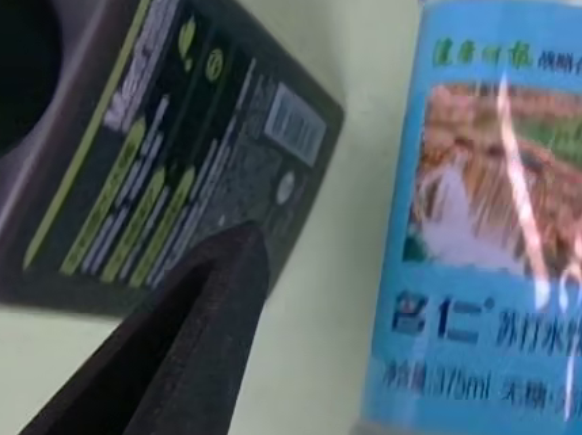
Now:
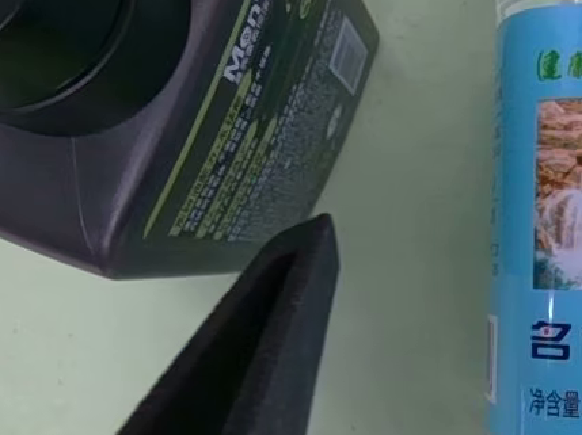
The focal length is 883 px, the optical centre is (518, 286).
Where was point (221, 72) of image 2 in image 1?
[101, 115]
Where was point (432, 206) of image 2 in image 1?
hidden
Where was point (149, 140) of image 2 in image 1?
[23, 174]
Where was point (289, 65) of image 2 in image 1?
[202, 121]
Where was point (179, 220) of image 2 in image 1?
[72, 257]
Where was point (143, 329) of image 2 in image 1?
hidden
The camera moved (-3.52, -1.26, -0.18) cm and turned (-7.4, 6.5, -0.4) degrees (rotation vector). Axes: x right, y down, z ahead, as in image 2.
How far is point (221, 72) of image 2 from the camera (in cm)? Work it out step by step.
Match in image 1: (101, 115)
Lens distortion: small
Corrected for the turn = (101, 115) rotated by (7.4, -6.5, 0.4) degrees = (-46, -26)
Shift in x = -46 − 221 = -267 px
Pixels from centre = -46 − 518 = -564 px
Depth = (focal length × move right − pixels from centre × move ahead) ÷ shift = (883 × (-3.52) − (-564) × (-0.18)) ÷ (-267) = (-3108.16 − 101.52) ÷ (-267) = -3209.68 ÷ (-267) = 12.0 cm
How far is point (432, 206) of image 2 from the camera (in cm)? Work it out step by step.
Match in image 1: hidden, so can't triangulate
Depth ≈ 21.7 cm
